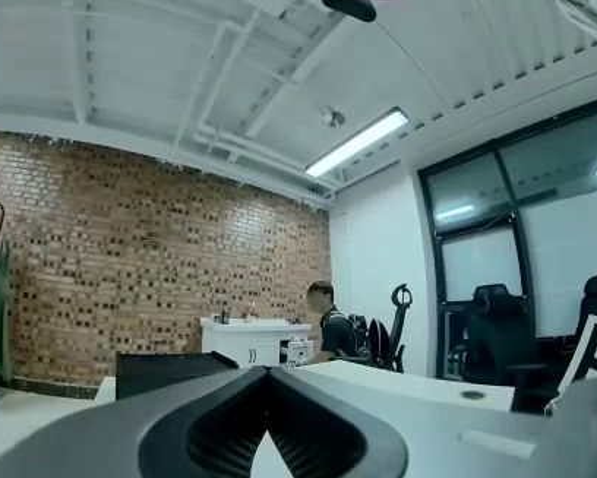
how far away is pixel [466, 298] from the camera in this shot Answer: Roughly 2.04 m.
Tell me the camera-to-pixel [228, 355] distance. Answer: Pixel [228, 355] sits about 1.58 m away.
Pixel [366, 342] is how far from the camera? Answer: Looks like 1.50 m.
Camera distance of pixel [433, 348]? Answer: Depth: 2.02 m.
